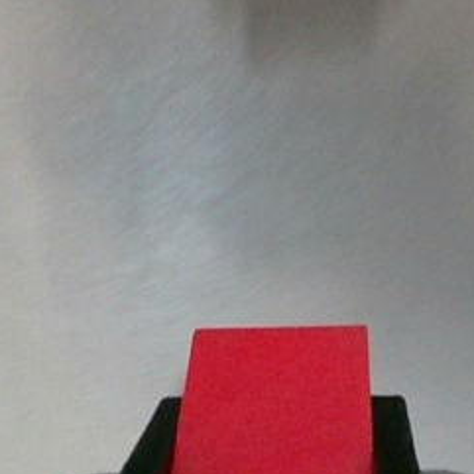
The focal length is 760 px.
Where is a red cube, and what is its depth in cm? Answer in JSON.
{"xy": [278, 439], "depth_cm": 13.9}
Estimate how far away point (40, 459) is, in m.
0.309
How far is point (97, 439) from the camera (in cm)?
30.6
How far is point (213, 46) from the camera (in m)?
0.215
